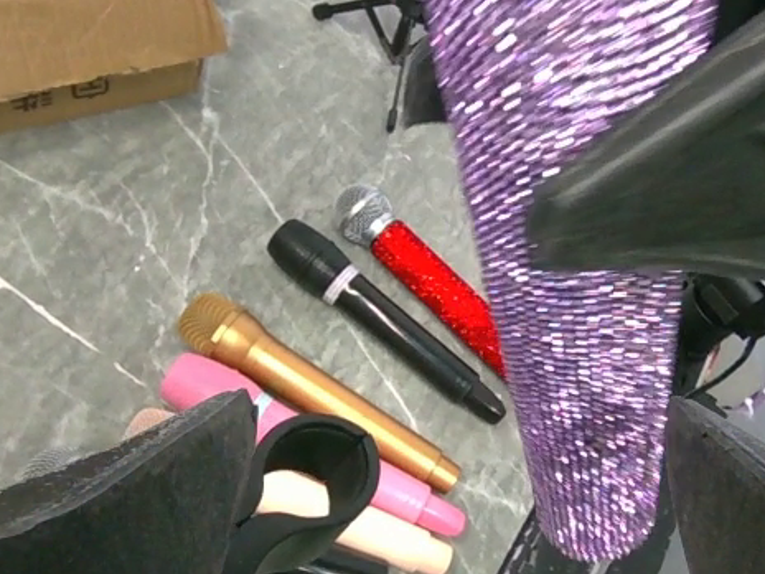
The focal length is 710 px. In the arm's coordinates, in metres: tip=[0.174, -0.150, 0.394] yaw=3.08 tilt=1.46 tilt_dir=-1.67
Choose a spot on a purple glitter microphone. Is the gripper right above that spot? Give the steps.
Purple glitter microphone: pixel (572, 9)
Where the gripper would land: (457, 411)
Offset right in the picture ≈ -0.013 m (measured parallel to the ground, though from here the point appears right of the landing spot)
Offset up in the picture ≈ 0.018 m
Picture right, in the arm's axes = (cos(yaw), sin(yaw)) = (cos(3.08), sin(3.08)) = (-0.998, 0.062)
Picture up, in the arm's axes = (-sin(yaw), cos(yaw)) = (-0.062, -0.998)
Move = offset right × picture right + offset up × picture up = -0.013 × (-0.998, 0.062) + 0.018 × (-0.062, -0.998) = (0.012, -0.019) m
Goal = tip + move = (0.174, -0.150) + (0.012, -0.019) = (0.186, -0.169) m
Distance to move = √(0.012² + (-0.019)²) = 0.022 m
Lined up (within 0.02 m)? 0.022 ≥ 0.02, so no
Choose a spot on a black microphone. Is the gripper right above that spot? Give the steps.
Black microphone: pixel (310, 258)
Where the gripper would land: (457, 411)
Offset right in the picture ≈ -0.015 m
Offset up in the picture ≈ 0.286 m
Picture right, in the arm's axes = (cos(yaw), sin(yaw)) = (cos(3.08), sin(3.08)) = (-0.998, 0.062)
Picture up, in the arm's axes = (-sin(yaw), cos(yaw)) = (-0.062, -0.998)
Move = offset right × picture right + offset up × picture up = -0.015 × (-0.998, 0.062) + 0.286 × (-0.062, -0.998) = (-0.003, -0.286) m
Goal = tip + move = (0.174, -0.150) + (-0.003, -0.286) = (0.171, -0.436) m
Distance to move = √((-0.003)² + (-0.286)²) = 0.286 m
Lined up (within 0.02 m)? 0.286 ≥ 0.02, so no
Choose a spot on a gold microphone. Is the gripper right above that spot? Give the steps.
Gold microphone: pixel (223, 332)
Where the gripper would land: (457, 411)
Offset right in the picture ≈ -0.065 m
Offset up in the picture ≈ 0.199 m
Picture right, in the arm's axes = (cos(yaw), sin(yaw)) = (cos(3.08), sin(3.08)) = (-0.998, 0.062)
Picture up, in the arm's axes = (-sin(yaw), cos(yaw)) = (-0.062, -0.998)
Move = offset right × picture right + offset up × picture up = -0.065 × (-0.998, 0.062) + 0.199 × (-0.062, -0.998) = (0.053, -0.203) m
Goal = tip + move = (0.174, -0.150) + (0.053, -0.203) = (0.227, -0.353) m
Distance to move = √(0.053² + (-0.203)²) = 0.210 m
Lined up (within 0.02 m)? 0.210 ≥ 0.02, so no
